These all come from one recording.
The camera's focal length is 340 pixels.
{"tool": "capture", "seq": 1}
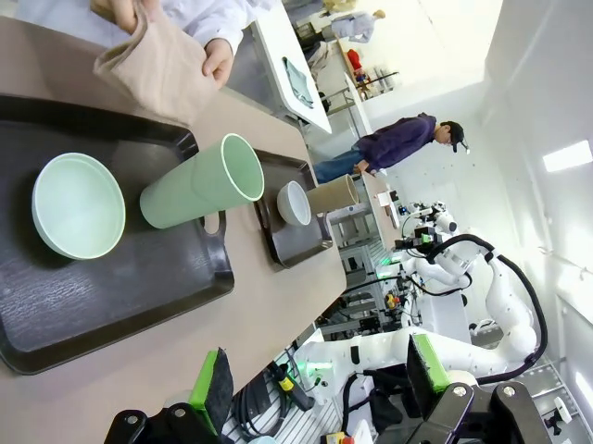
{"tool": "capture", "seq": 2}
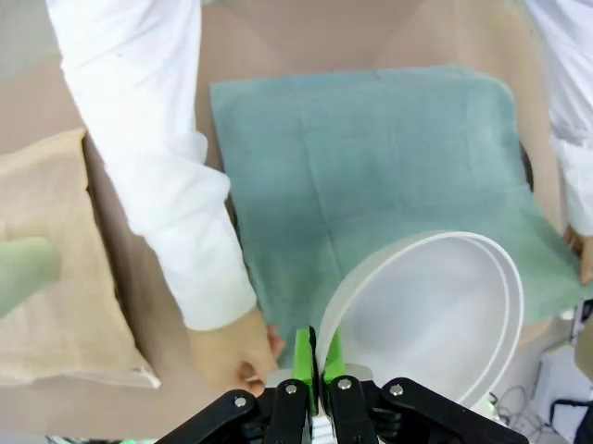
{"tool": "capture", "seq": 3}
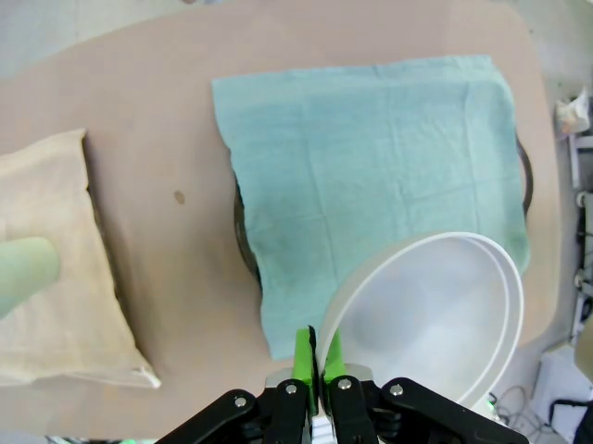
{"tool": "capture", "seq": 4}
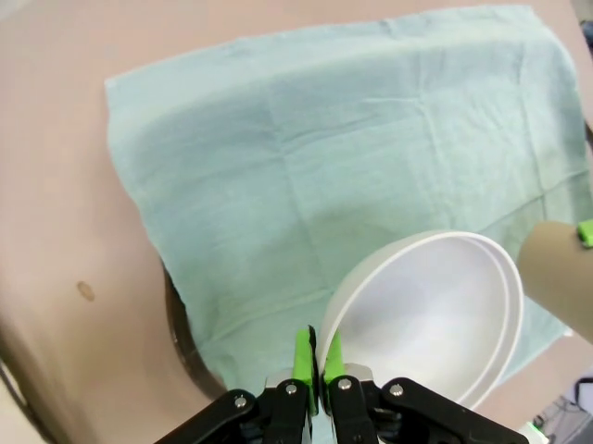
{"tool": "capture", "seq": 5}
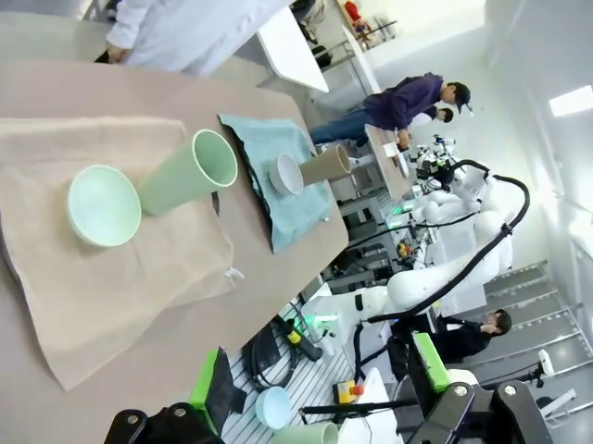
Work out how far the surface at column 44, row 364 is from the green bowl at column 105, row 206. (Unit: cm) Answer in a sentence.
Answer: It's about 24.7 cm.
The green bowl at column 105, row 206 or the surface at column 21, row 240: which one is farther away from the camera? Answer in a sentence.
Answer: It's the green bowl at column 105, row 206.
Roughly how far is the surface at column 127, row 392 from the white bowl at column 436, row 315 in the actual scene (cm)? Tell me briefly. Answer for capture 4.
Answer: Close to 22.1 cm.
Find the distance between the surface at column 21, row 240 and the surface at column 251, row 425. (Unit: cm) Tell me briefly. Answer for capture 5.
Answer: 74.3 cm or so.
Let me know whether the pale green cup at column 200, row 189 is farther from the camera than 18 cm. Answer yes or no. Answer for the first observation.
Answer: Yes
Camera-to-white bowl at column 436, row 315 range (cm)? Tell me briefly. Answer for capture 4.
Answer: Approximately 16.8 cm.
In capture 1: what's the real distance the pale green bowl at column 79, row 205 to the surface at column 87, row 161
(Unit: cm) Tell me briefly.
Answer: Approximately 5.4 cm.
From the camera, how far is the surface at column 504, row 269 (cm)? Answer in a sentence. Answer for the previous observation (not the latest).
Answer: That's 14.9 cm.
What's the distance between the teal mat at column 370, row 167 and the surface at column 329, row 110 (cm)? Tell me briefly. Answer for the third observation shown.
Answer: Best guess: 8.9 cm.
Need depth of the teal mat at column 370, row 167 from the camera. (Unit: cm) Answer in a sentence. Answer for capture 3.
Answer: I'd say 41.5 cm.
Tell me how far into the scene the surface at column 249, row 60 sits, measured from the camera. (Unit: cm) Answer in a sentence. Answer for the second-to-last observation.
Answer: The depth is 19.3 cm.
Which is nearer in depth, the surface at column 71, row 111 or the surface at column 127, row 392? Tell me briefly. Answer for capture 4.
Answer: The surface at column 71, row 111, I think.
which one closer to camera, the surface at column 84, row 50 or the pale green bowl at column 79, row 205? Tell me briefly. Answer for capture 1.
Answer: Going with the pale green bowl at column 79, row 205.
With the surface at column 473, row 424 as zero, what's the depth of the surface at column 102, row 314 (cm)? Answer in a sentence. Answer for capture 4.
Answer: The surface at column 102, row 314 is farther by 12.4 cm.
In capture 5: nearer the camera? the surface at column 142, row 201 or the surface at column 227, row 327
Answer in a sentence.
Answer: That's the surface at column 142, row 201.
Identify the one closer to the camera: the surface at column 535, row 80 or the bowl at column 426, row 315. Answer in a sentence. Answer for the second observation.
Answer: The bowl at column 426, row 315 is nearer.
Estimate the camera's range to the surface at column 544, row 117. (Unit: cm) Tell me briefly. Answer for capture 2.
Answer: Estimated at 50.5 cm.
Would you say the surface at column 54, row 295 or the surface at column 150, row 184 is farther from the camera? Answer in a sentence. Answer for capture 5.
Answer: The surface at column 150, row 184, it's more distant.
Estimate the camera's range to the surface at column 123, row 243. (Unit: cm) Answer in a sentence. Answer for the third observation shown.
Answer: The depth is 37.5 cm.
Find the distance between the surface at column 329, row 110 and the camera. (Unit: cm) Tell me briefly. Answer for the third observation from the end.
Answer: Roughly 39.6 cm.
